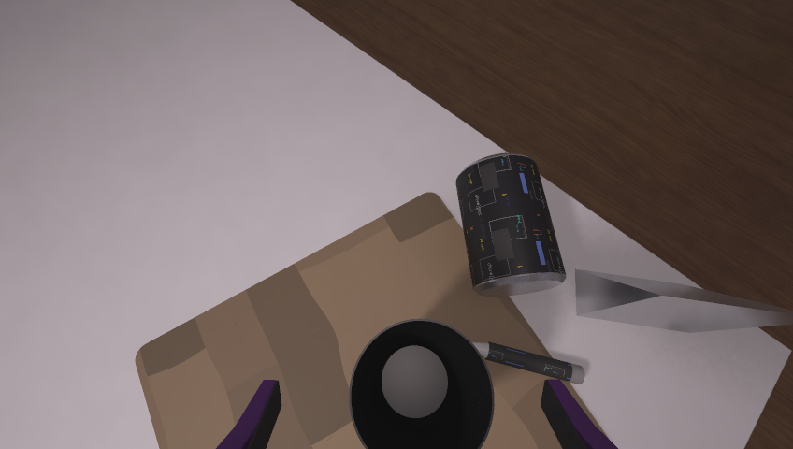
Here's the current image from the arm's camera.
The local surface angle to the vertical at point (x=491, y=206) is 59°.
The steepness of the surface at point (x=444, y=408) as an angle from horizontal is 83°.
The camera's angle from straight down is 21°.
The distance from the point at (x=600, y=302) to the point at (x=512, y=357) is 8.3 centimetres.
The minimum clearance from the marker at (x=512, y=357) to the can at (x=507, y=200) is 3.8 centimetres.
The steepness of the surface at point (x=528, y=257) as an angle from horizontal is 1°.
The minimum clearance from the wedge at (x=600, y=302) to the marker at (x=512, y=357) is 4.3 centimetres.
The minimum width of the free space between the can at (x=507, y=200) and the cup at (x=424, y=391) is 5.3 centimetres.
